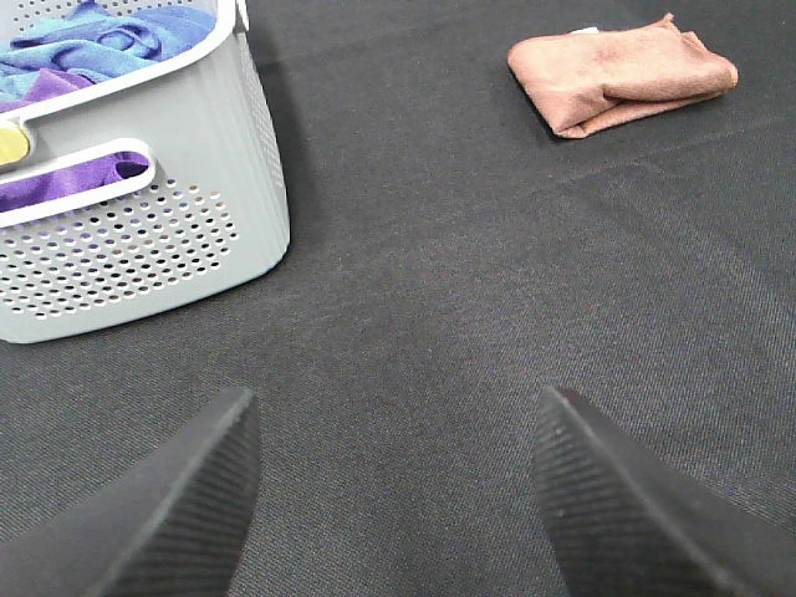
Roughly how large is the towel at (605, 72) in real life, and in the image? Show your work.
Physical span ≈ 17.0 cm
Edge pixels: (529, 96), (701, 44)
Span in pixels = √((701 − 529)² + (96 − 44)²) = 180 px
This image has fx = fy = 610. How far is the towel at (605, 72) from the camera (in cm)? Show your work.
Distance = focal length × physical span / span in pixels = 610 × 17.0 / 180 = 57.6 cm
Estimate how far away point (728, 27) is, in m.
0.62
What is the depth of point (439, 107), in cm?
59.2
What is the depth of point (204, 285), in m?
0.45
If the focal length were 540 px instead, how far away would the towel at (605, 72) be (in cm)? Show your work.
Distance = focal length × physical span / span in pixels = 540 × 17.0 / 180 = 51.0 cm
